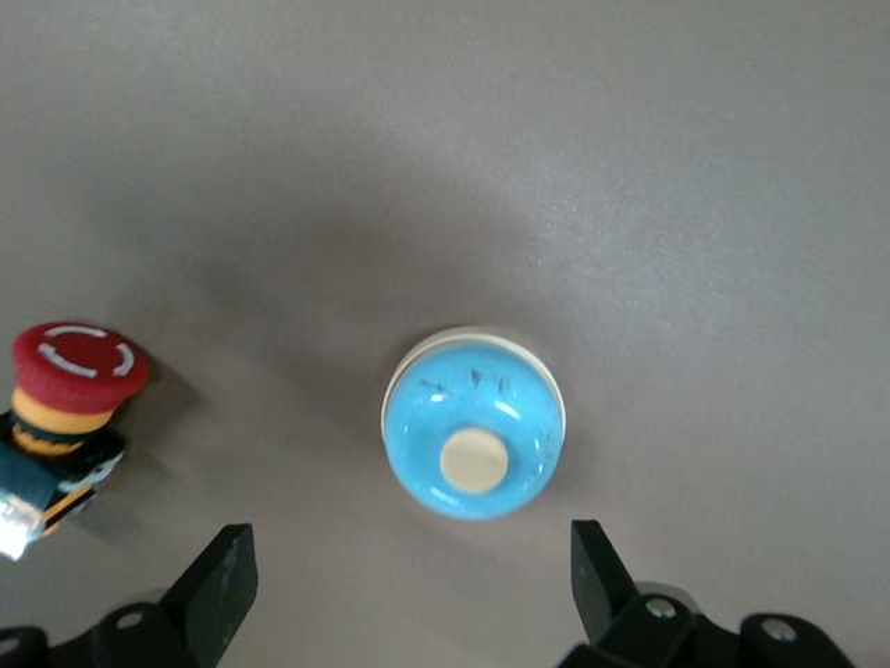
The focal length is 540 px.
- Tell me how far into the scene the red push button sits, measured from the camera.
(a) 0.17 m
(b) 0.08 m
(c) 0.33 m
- a
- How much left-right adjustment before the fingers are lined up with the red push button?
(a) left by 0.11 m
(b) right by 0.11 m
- a
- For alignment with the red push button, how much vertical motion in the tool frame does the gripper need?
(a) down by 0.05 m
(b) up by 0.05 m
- b
